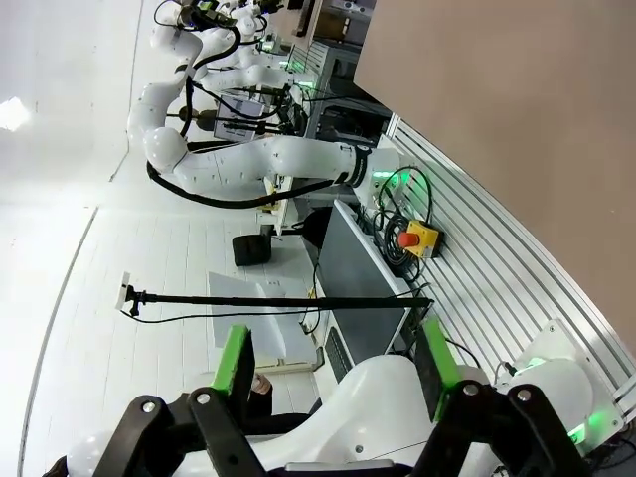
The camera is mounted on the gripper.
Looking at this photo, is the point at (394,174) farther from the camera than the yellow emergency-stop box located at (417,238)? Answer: yes
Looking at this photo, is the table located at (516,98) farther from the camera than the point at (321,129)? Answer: no
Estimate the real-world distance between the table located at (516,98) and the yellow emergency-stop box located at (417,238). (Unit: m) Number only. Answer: 0.432
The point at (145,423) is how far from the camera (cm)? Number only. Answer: 8.4
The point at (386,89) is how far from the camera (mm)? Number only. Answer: 871
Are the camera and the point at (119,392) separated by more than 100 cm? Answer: yes
